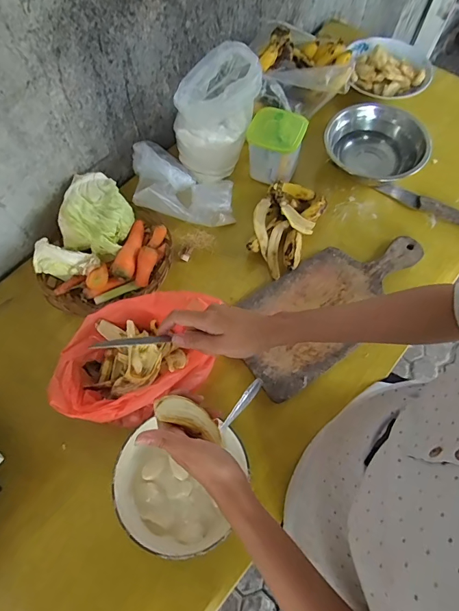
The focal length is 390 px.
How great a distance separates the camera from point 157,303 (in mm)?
567

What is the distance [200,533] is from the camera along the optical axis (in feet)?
1.676

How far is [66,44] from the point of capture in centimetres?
53.4

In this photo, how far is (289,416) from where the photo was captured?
1.950 ft

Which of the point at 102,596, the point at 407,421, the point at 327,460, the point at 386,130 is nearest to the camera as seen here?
the point at 407,421

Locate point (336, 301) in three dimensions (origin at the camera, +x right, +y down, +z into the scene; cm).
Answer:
(17.8, -0.8, 64.2)

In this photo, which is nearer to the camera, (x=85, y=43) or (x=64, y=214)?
(x=85, y=43)

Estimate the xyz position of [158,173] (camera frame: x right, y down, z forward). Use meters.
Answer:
(-0.123, -0.234, 0.691)

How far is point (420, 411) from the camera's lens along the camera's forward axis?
0.339 metres

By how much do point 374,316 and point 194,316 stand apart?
0.646 ft

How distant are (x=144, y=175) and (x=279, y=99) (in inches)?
11.52

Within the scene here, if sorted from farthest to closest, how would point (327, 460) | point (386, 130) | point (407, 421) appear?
point (386, 130) > point (327, 460) > point (407, 421)

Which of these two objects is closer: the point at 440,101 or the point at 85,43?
the point at 85,43

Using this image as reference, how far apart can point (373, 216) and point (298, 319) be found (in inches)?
16.28

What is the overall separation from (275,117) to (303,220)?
19.4 cm

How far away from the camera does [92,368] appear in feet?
1.934

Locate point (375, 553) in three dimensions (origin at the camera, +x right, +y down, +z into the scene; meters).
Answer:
(0.105, 0.175, 0.280)

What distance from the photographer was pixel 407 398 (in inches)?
16.19

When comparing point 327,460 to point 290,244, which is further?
point 290,244

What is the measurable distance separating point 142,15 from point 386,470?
0.684 meters

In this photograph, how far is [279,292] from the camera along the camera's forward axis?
65.3cm

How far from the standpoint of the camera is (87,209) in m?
0.654

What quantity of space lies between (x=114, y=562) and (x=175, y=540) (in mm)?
97
